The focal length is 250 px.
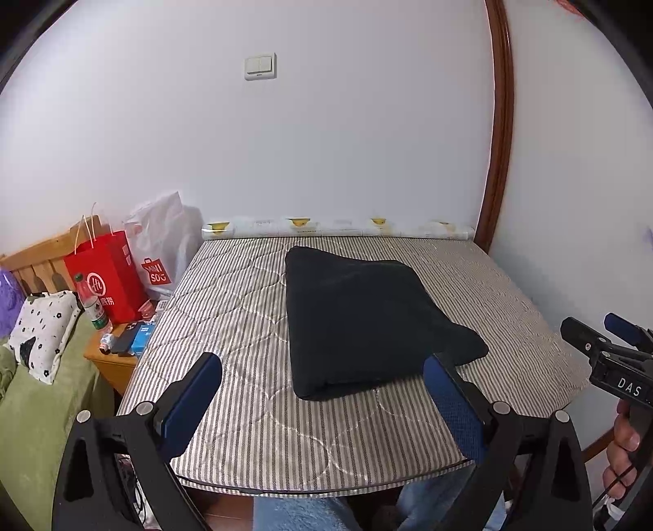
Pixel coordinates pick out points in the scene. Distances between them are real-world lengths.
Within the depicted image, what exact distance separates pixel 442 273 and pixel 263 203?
0.528 meters

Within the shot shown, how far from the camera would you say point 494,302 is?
46.5 centimetres

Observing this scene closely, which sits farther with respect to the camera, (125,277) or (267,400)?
(125,277)

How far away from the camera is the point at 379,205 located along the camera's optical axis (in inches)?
28.84

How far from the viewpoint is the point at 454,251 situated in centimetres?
65.6

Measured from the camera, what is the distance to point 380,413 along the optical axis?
27.9 cm

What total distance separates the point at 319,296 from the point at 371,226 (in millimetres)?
407

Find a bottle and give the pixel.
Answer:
(92,302)

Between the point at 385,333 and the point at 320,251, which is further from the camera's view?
the point at 320,251

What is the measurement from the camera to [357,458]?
9.03 inches

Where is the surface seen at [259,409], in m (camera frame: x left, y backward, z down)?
(0.081, -0.282, 0.171)

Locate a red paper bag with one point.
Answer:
(104,274)

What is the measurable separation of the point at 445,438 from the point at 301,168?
2.269 feet

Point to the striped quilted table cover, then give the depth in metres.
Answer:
(229,311), 0.444 metres

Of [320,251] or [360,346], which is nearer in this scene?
[360,346]

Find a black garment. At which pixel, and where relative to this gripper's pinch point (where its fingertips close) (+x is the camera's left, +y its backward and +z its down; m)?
[367, 323], offset (-0.059, -0.189, 0.025)

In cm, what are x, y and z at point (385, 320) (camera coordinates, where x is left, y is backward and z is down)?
(-8.4, -32.4, 5.8)

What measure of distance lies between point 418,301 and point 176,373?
400mm

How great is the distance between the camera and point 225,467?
209 mm

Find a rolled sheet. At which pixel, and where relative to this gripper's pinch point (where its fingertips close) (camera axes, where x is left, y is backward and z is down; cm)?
[339, 227], offset (-4.7, -56.4, -17.7)

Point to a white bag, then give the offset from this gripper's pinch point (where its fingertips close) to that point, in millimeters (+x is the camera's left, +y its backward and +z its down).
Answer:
(159, 245), offset (457, -456, -124)

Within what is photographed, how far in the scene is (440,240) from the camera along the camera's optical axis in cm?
70.8

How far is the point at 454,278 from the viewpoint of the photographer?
1.787 ft
